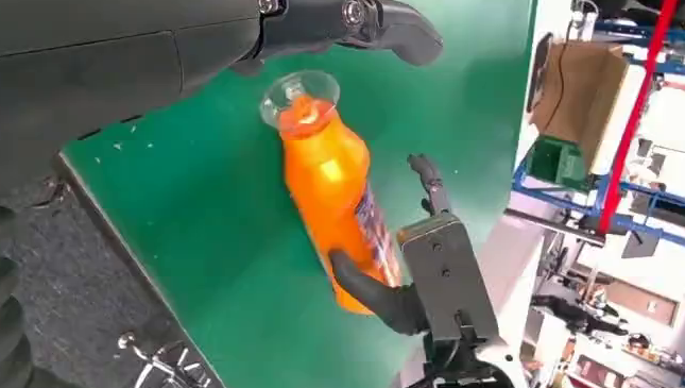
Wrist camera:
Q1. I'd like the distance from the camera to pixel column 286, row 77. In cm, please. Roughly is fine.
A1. 34

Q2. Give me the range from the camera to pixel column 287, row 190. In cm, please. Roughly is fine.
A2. 42

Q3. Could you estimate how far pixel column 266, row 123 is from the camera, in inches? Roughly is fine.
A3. 14

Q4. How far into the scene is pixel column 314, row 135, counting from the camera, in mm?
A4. 359

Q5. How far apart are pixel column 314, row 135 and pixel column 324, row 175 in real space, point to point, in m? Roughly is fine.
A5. 0.04

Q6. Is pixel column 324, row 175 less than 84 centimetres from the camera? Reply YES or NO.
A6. YES.

